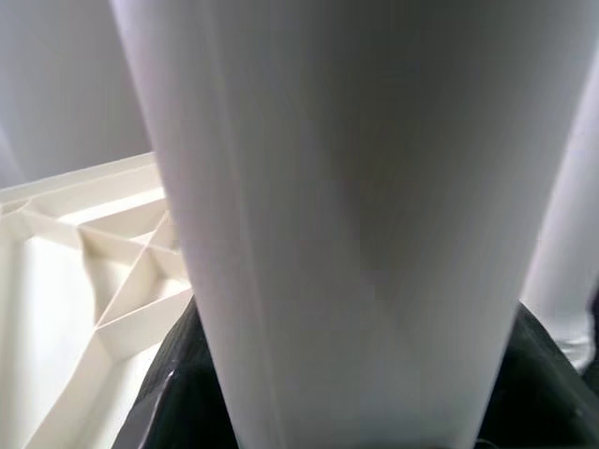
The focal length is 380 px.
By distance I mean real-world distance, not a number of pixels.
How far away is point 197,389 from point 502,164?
0.177 feet

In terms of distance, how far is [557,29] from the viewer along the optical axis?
0.039 metres

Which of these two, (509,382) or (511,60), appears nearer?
(511,60)

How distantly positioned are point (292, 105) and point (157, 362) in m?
0.047

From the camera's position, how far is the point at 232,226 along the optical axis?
0.051 metres

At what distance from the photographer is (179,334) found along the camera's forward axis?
6.6cm

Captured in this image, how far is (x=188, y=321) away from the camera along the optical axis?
6.8 cm

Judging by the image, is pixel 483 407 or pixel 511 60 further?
pixel 483 407

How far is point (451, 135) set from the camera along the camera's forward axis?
43 mm

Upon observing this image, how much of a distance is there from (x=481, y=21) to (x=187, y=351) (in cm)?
6.0

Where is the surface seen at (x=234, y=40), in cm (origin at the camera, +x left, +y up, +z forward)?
(0.7, 2.0, 4.0)

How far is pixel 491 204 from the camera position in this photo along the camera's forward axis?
48 mm

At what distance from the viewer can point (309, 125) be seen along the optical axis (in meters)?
0.043

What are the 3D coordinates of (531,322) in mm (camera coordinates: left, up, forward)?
(-40, -17, 65)

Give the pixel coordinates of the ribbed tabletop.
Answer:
(76, 272)

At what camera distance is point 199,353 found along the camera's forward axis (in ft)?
0.202
